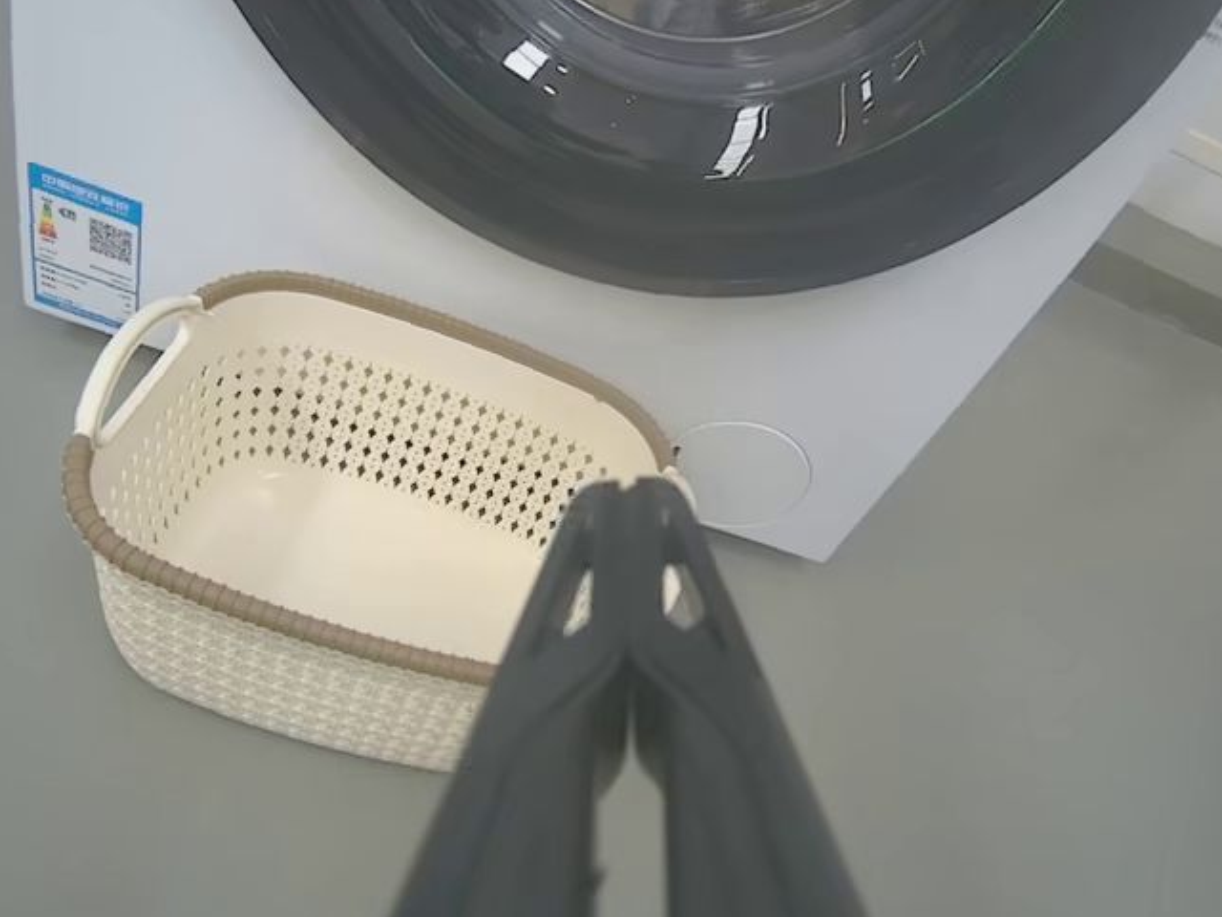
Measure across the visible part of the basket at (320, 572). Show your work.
Real span ~ 23.4 cm
Edge pixels: (261, 727), (423, 310)
Apparent span = sqrt((423 - 261)**2 + (727 - 310)**2) = 447 px
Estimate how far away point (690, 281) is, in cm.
49.4
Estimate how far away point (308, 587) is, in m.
0.544
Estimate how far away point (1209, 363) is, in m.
1.358
